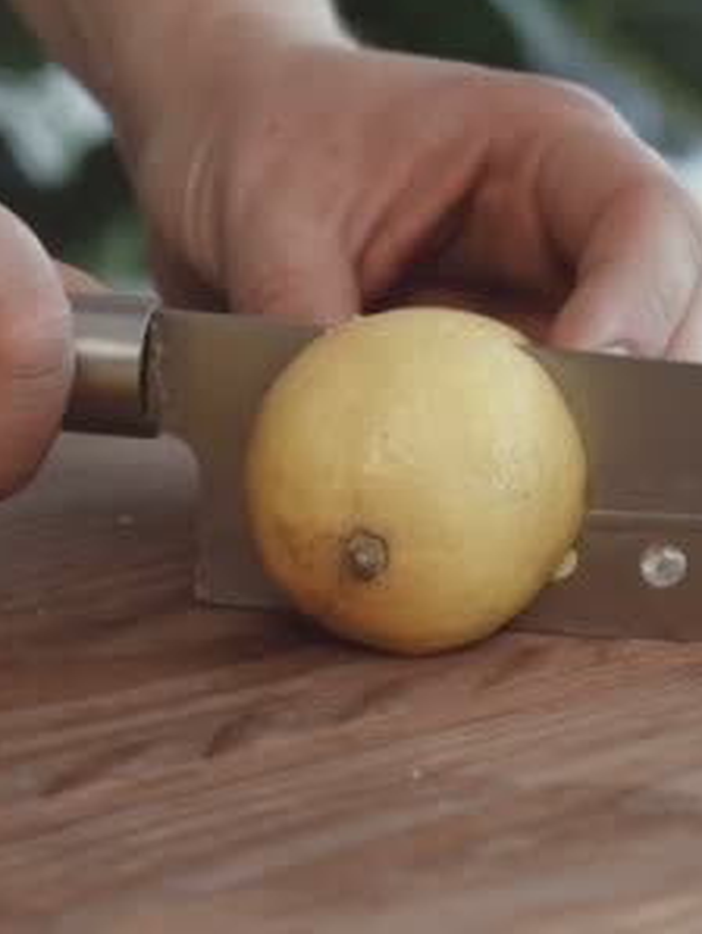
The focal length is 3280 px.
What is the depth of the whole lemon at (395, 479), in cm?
51.7
